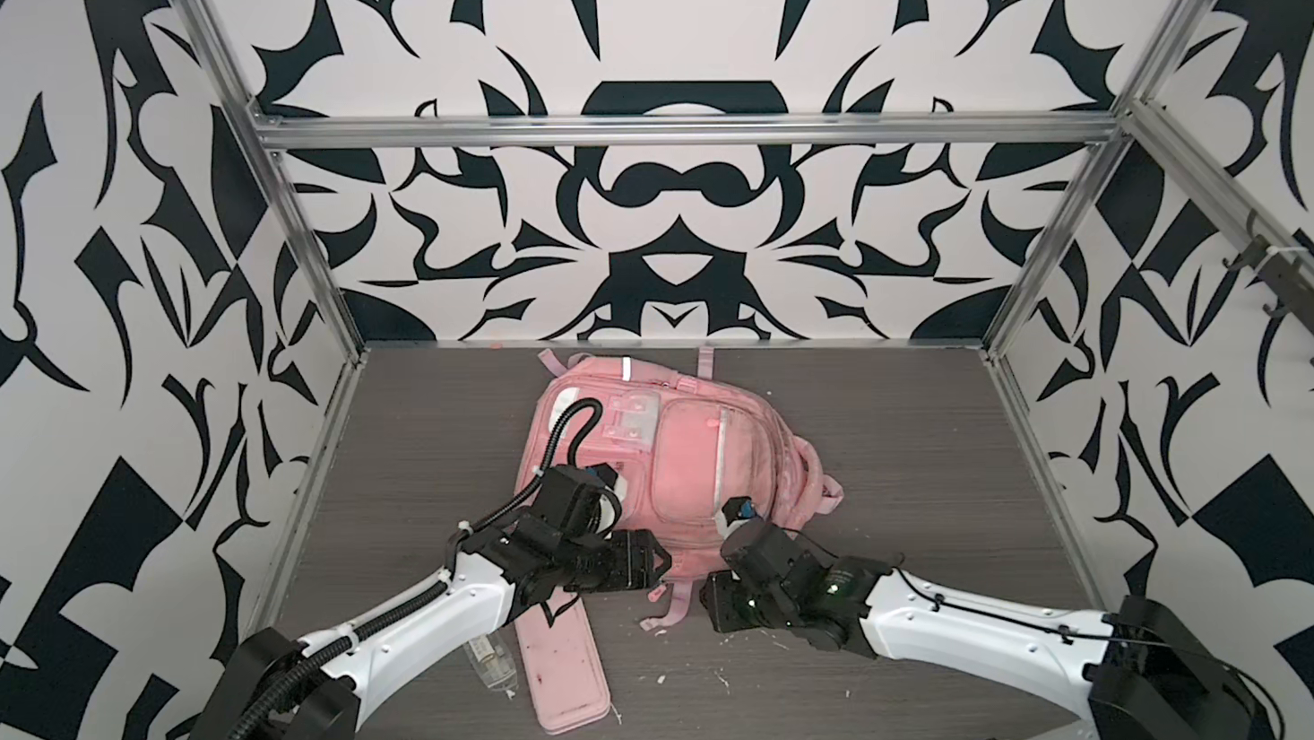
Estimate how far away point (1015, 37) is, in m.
0.881
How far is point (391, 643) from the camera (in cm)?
48.7
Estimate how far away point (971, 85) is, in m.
0.929
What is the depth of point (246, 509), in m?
0.967
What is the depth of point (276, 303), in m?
1.047
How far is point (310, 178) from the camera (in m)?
1.033
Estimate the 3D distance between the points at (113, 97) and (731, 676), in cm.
96.3
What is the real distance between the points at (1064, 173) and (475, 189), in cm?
89.6
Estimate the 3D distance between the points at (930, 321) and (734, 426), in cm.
48.3
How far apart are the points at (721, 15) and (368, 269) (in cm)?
68.4
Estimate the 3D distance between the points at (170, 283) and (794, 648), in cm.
89.1
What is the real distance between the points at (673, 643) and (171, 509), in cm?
64.2
